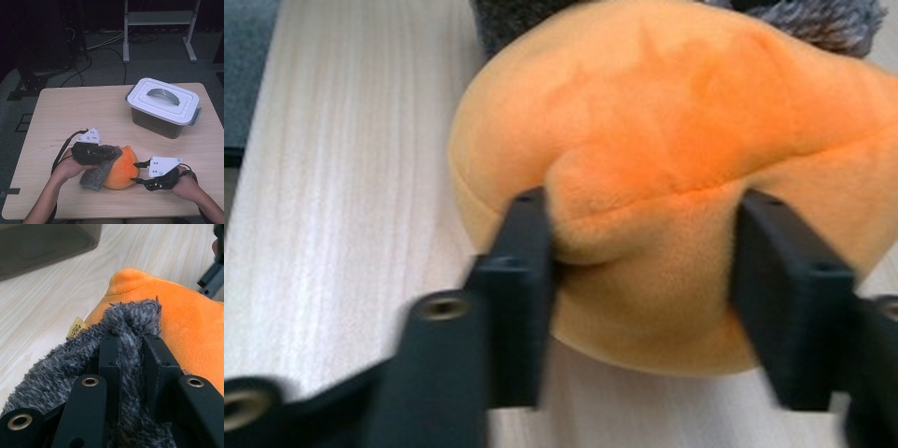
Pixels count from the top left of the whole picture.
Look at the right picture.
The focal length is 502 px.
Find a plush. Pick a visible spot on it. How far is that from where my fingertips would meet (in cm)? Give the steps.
Where the fingertips would meet: at (633, 217), depth ≈ 11.2 cm
Plush: at (683, 109), depth ≈ 9.2 cm
Ahead = object depth − fingertip depth = 9.2 − 11.2 = -2.0 cm
Right of the fingertips ≈ 0.8 cm
Down from the fingertips ≈ -2.1 cm
Total distance = √(ahead² + right² + down²) = √((-2.0)² + 0.8² + (-2.1)²) = 3.0 cm
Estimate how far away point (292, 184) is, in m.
0.183
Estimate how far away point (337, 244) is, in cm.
17.3
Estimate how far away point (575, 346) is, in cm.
10.9
